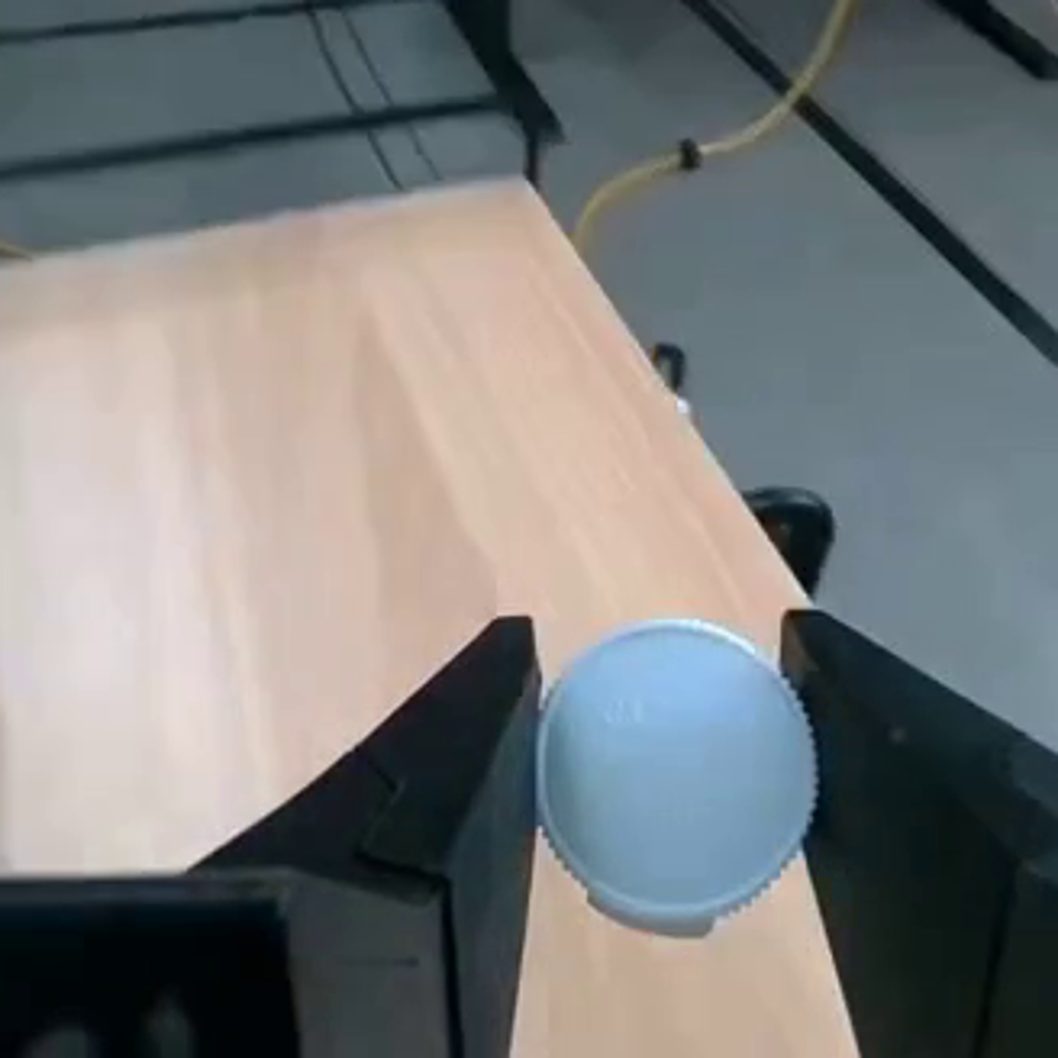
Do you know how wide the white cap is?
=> It measures about 2.5 cm.
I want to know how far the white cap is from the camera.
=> That's 9.0 cm.
